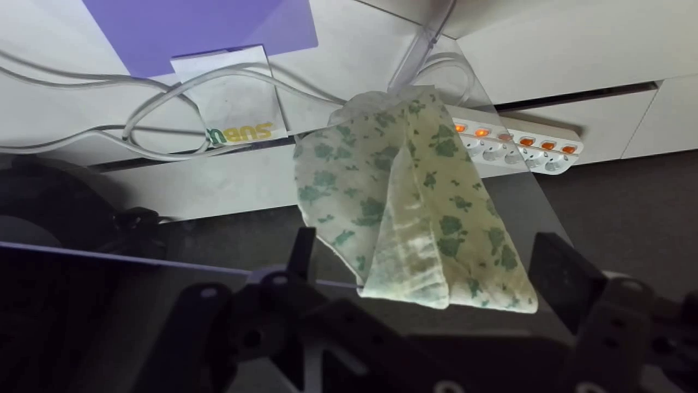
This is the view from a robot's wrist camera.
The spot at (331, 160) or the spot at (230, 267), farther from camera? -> The spot at (230, 267).
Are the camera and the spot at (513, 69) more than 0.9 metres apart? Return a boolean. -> False
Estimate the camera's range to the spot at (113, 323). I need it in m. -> 0.704 metres.
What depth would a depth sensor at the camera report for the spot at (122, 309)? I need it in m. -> 0.716 metres.
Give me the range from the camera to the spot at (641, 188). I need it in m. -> 0.730 metres.
